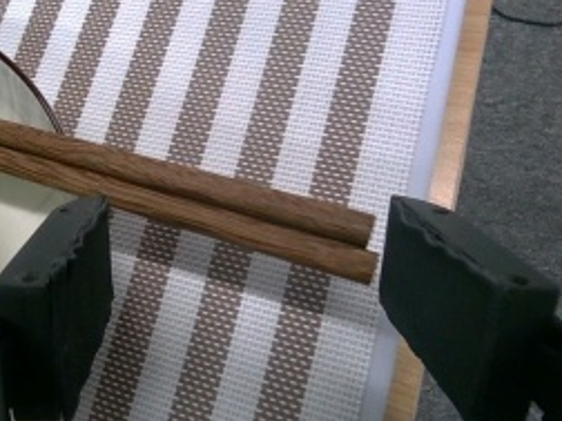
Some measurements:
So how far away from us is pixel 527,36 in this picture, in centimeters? about 85.9 centimeters
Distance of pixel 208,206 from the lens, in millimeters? about 106 millimeters
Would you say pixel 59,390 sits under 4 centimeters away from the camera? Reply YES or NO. NO
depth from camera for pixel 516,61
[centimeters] about 85.2 centimeters
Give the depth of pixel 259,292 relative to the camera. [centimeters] about 13.9 centimeters
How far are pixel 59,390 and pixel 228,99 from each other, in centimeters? about 10.7 centimeters
